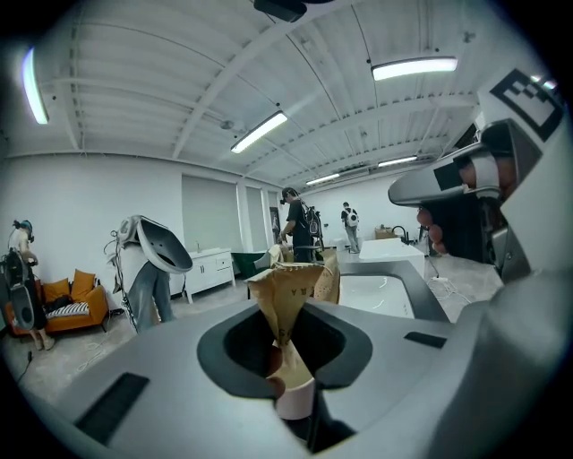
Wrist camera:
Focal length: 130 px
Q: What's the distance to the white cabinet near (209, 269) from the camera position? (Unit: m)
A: approximately 2.19 metres
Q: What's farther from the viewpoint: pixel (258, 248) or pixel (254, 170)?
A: pixel (258, 248)
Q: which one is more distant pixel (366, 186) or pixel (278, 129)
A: pixel (366, 186)
